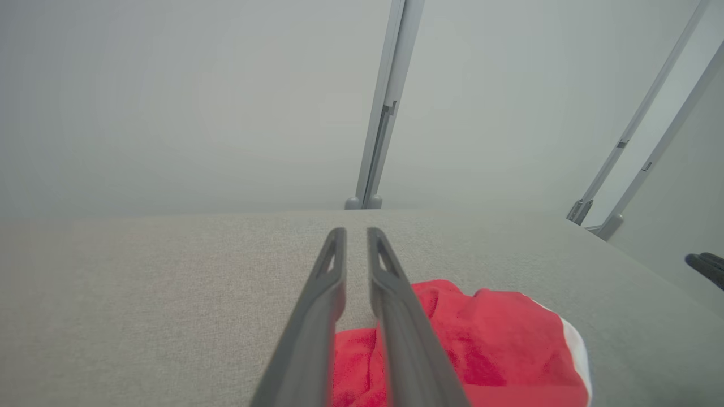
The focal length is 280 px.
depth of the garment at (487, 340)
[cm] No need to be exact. Roughly 18 centimetres from the viewpoint.
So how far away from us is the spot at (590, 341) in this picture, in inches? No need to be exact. Maybe 11 inches.
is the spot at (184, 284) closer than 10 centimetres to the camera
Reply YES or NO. NO
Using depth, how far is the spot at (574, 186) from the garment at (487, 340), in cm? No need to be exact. Straight line: 121 centimetres.
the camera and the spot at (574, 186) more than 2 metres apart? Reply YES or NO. NO
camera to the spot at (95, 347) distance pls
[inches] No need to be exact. Depth: 8 inches.
